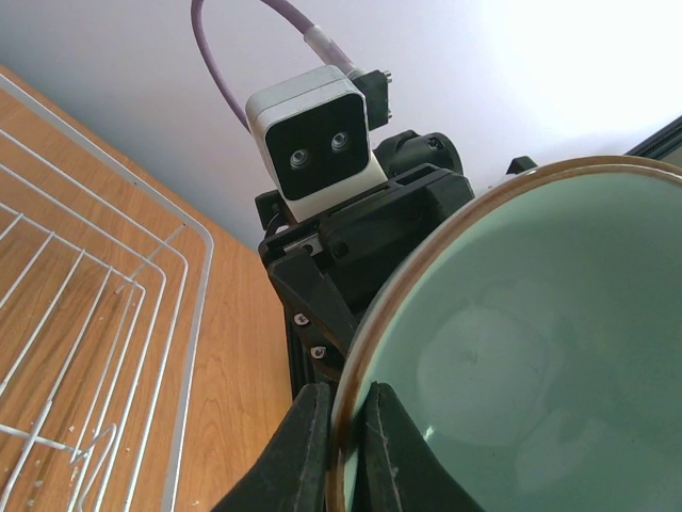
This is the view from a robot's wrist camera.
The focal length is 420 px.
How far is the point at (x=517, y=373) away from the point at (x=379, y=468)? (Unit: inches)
3.2 in
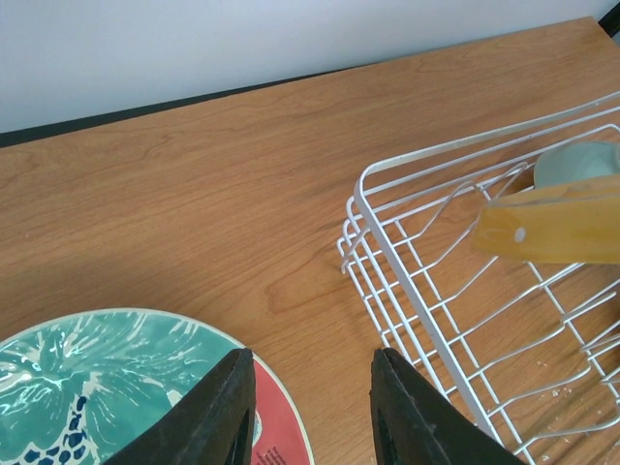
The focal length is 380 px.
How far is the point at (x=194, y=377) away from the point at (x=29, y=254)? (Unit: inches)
6.2 in
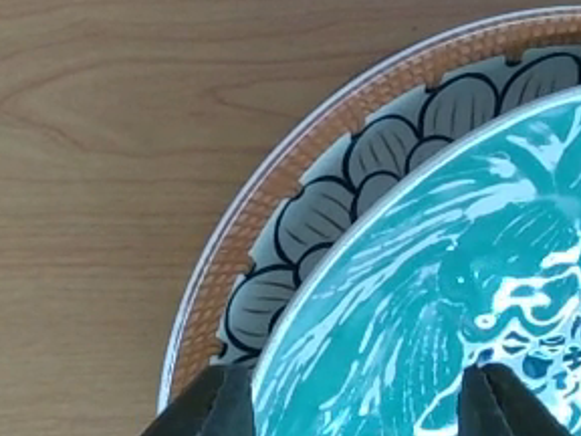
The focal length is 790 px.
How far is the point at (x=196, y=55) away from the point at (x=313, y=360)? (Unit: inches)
4.8 in
